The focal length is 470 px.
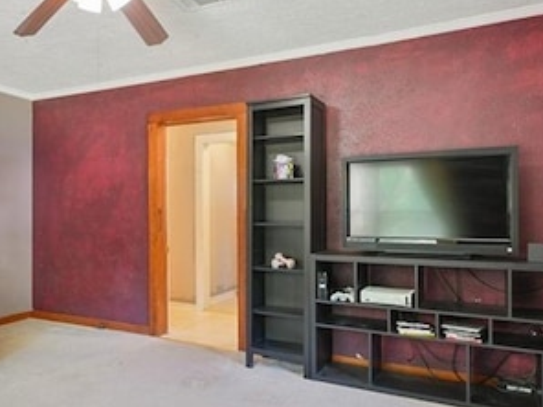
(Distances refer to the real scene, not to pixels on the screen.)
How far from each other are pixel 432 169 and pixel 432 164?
0.12ft

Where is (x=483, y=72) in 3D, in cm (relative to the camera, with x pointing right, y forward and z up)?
(133, 354, 85)

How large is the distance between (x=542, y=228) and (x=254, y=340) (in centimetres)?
202

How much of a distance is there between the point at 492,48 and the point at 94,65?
2983 millimetres

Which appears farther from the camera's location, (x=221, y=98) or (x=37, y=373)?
(x=221, y=98)

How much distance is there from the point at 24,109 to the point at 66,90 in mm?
565

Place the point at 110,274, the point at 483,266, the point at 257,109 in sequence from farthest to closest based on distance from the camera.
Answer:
the point at 110,274 → the point at 257,109 → the point at 483,266

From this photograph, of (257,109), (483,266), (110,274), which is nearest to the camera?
(483,266)

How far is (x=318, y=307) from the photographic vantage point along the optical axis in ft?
11.2

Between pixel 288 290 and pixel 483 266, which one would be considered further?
pixel 288 290

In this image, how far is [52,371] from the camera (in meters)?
3.09

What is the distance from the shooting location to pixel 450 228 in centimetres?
328

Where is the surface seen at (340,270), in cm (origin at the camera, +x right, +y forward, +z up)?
(46, 365, -51)

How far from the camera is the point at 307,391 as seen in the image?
3.11 meters

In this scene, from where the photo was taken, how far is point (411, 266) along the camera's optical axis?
3424mm

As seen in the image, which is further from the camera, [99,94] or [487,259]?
[99,94]

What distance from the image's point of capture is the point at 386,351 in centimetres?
357

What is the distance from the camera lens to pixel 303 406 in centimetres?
286

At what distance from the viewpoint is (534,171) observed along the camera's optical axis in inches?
135

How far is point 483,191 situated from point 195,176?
11.9ft

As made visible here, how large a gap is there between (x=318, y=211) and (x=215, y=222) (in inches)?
118

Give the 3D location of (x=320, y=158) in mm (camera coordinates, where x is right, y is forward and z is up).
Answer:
(315, 3719, 324)

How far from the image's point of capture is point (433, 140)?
361 centimetres
